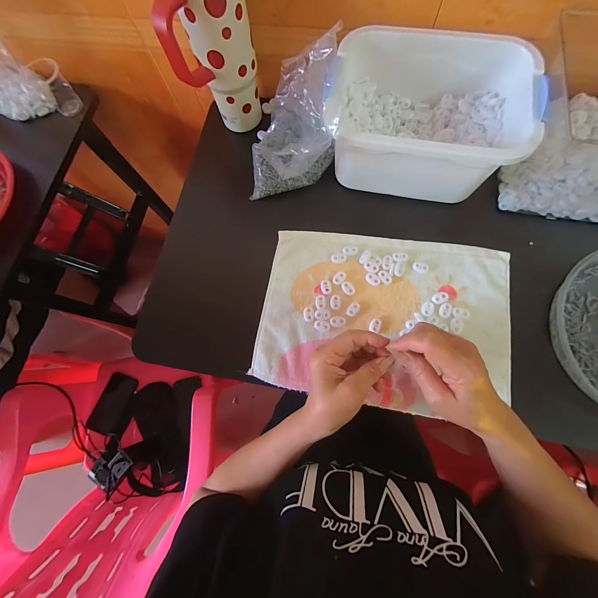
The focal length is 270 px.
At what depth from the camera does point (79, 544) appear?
24.07 inches

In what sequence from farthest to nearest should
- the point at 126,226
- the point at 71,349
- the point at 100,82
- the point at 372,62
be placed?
the point at 71,349 → the point at 126,226 → the point at 100,82 → the point at 372,62

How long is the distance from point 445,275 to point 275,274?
0.246 meters

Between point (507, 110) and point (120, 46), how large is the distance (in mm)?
644

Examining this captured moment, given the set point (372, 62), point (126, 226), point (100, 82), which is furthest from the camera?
point (126, 226)

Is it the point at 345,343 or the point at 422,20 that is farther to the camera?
the point at 422,20

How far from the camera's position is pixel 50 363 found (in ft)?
3.715

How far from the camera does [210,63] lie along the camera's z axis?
0.379 meters

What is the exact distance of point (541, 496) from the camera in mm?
276

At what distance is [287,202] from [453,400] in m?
0.381

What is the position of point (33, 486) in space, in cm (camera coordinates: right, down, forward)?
(-80.7, 56.8, 83.2)

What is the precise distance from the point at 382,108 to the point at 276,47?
20.0 centimetres

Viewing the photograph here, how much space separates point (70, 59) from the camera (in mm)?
522

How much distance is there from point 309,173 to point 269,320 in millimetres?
243

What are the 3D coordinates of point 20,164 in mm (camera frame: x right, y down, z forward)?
(-509, -246, 501)

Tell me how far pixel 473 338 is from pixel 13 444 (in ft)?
3.212

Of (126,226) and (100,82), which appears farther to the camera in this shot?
(126,226)

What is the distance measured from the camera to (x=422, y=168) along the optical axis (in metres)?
0.385

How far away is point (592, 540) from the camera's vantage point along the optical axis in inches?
10.47

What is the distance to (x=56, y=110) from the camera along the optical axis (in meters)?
0.543

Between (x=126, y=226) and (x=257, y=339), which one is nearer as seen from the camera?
(x=257, y=339)

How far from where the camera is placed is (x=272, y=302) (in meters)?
0.400

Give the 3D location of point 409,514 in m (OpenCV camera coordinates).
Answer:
(0.106, 0.208, 0.264)
